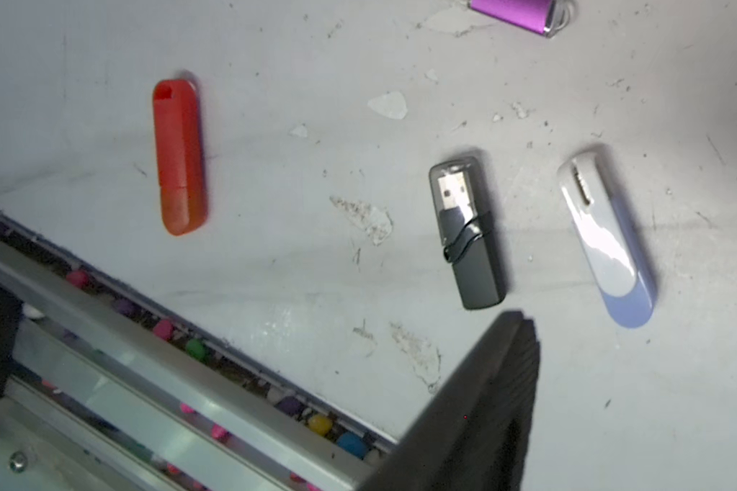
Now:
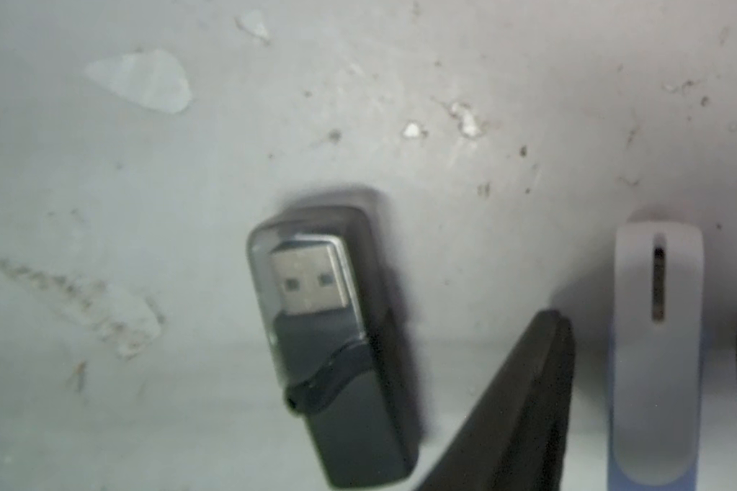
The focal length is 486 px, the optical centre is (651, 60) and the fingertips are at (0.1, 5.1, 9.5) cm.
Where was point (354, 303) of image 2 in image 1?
[473, 202]
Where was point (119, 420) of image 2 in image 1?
[372, 280]
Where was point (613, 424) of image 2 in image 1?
[591, 266]
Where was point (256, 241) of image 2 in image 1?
[432, 173]
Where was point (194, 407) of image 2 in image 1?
[405, 272]
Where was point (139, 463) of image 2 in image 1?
[380, 304]
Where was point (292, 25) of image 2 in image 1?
[446, 73]
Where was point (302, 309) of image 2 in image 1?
[451, 206]
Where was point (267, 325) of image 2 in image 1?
[437, 219]
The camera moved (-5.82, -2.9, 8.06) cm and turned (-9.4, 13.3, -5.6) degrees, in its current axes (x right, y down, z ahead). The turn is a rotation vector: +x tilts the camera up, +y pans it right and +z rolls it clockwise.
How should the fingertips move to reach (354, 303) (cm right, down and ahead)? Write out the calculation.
In image 1: (473, 202)
Lens distortion: small
With the camera's turn undone = (473, 202) rotated by (9.4, -13.3, 5.6) degrees = (328, 105)
Shift in y = 105 - 303 = -198 px
Pixels from centre = 105 - 60 = 45 px
Depth = (focal length * move down - pixels from centre * move ahead) / shift = (486 * (-2.9) - 45 * 8.06) / (-198) = (-1409.4 - 362.7) / (-198) = -1772.1 / (-198) = 8.9 cm
Right of the camera: about -5.5 cm
Down from the camera: about 4.2 cm
From the fingertips = (right, down, depth) - fingertips = (-5.5, 4.2, 8.9) - (0.1, 5.1, 9.5) = (-5.6, -0.9, -0.6) cm
Between the fingers? no
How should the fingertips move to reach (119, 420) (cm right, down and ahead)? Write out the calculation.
In image 1: (372, 280)
Lens distortion: small
With the camera's turn undone = (372, 280) rotated by (9.4, -13.3, 5.6) degrees = (199, 184)
Shift in y = 184 - 420 = -236 px
Pixels from centre = 184 - 60 = 124 px
Depth = (focal length * move down - pixels from centre * move ahead) / shift = (486 * (-2.9) - 124 * 8.06) / (-236) = (-1409.4 - 999.44) / (-236) = -2408.84 / (-236) = 10.2 cm
Right of the camera: about -11.2 cm
Down from the camera: about 7.1 cm
From the fingertips = (right, down, depth) - fingertips = (-11.2, 7.1, 10.2) - (0.1, 5.1, 9.5) = (-11.3, 2.0, 0.7) cm
Between the fingers? no
